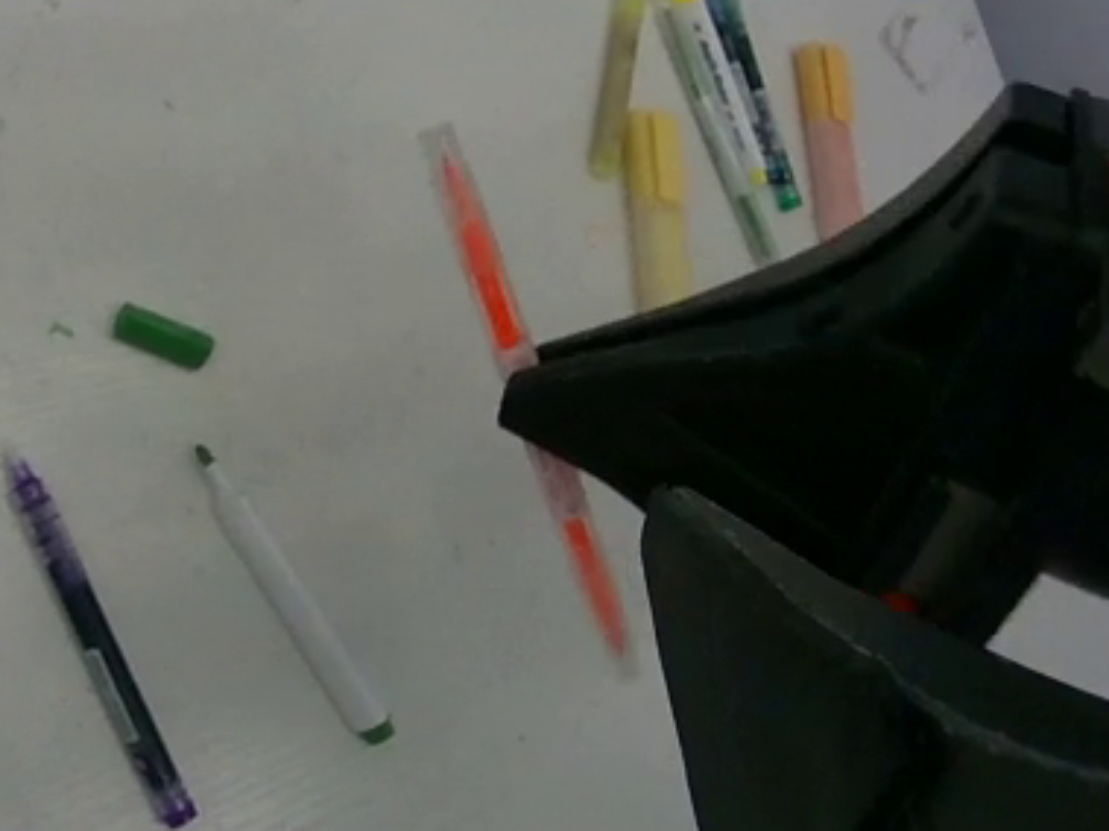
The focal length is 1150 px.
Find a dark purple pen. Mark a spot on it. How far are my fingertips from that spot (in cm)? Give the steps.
Where the fingertips would meet: pixel (329, 504), depth ≈ 14.8 cm
Dark purple pen: pixel (112, 680), depth ≈ 33.0 cm
Ahead = object depth − fingertip depth = 33.0 − 14.8 = 18.2 cm
Right of the fingertips ≈ -7.3 cm
Down from the fingertips ≈ 8.1 cm
Total distance = √(ahead² + right² + down²) = √(18.2² + (-7.3)² + 8.1²) = 21.2 cm
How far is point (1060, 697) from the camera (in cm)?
8.2
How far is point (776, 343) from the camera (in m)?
0.208
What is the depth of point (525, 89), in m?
0.476
